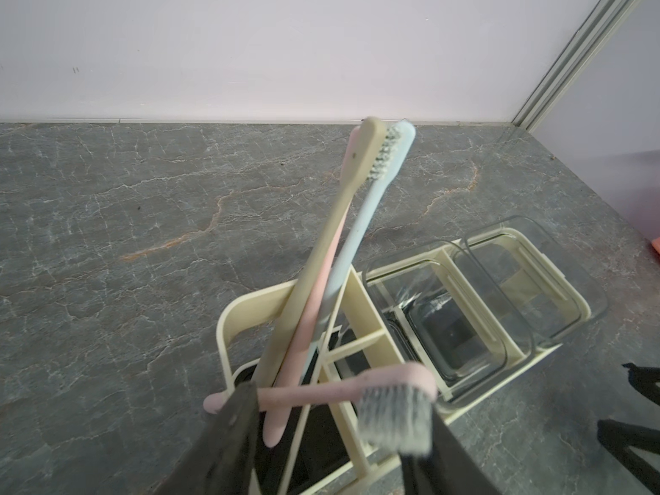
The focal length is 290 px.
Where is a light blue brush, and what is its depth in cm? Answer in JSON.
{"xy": [399, 137], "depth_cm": 10.6}
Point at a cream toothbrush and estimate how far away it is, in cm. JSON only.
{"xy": [363, 162], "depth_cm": 10.7}
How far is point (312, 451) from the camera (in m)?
0.180
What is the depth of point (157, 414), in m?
0.188
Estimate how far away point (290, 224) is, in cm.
30.8
